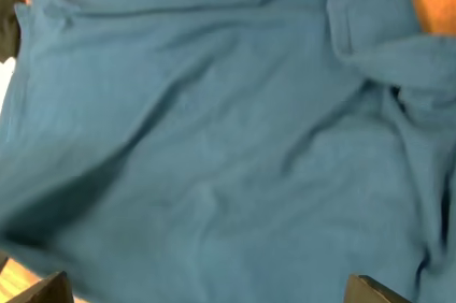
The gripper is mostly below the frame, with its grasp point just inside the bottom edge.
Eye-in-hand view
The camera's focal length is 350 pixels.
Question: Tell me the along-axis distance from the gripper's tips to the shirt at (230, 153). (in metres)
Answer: About 0.302 metres

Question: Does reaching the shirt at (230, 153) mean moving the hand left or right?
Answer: Right

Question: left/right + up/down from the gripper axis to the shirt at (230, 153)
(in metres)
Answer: Right: 0.015 metres, down: 0.087 metres

